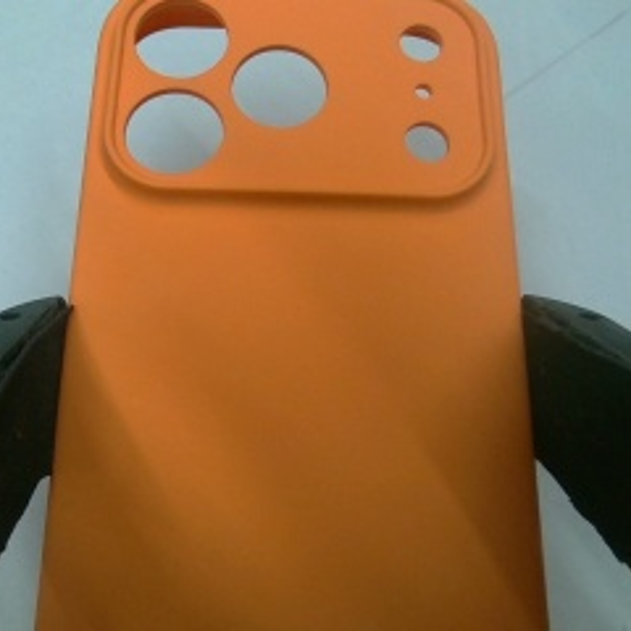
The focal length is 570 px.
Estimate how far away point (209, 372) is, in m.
0.082
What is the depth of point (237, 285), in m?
0.084
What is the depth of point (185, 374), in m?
0.082
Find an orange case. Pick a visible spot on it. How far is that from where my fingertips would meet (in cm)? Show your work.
Where the fingertips would meet: pixel (288, 348), depth: about 11.2 cm
Orange case: pixel (293, 485), depth: about 7.8 cm
Ahead = object depth - fingertip depth = 7.8 - 11.2 = -3.4 cm
Right of the fingertips: about -0.2 cm
Down from the fingertips: about 1.7 cm
Straight-line distance = sqrt(ahead^2 + right^2 + down^2) = sqrt((-3.4)^2 + (-0.2)^2 + 1.7^2) = 3.8 cm
